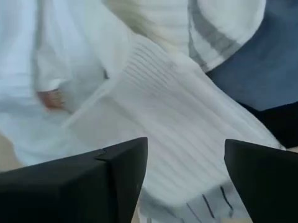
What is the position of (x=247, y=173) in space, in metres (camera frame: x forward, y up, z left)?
(0.077, -0.025, -0.040)

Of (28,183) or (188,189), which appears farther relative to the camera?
(188,189)

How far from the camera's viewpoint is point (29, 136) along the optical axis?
8.62 inches

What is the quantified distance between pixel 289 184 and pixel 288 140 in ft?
0.57

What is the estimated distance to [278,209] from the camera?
0.06m

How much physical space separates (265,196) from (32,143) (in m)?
0.22

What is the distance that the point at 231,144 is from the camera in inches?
3.56

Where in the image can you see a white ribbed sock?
[155, 93]

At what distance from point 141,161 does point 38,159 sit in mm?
150

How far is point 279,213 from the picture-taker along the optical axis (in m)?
0.06

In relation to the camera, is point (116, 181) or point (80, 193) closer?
point (80, 193)

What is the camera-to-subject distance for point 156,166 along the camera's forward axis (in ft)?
0.59

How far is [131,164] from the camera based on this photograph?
0.08m

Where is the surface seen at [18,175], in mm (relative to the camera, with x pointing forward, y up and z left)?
(50, -15, 30)

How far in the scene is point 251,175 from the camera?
2.90 inches

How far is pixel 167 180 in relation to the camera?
18.4cm

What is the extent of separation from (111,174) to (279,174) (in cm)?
5.3

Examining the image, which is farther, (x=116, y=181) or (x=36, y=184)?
(x=116, y=181)
